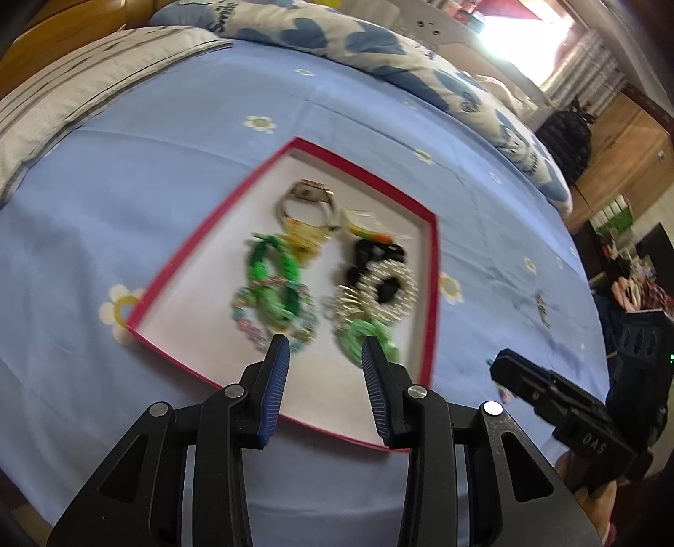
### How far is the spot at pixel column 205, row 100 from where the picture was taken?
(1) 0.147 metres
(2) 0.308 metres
2

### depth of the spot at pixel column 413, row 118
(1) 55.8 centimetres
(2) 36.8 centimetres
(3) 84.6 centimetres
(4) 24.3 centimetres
1

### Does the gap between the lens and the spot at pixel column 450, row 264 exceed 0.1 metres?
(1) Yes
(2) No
1

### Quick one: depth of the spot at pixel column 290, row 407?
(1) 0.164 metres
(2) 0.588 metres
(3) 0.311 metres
1

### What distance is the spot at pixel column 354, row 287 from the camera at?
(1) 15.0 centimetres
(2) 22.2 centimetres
2

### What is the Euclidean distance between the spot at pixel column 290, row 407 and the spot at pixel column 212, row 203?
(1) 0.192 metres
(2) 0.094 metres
1

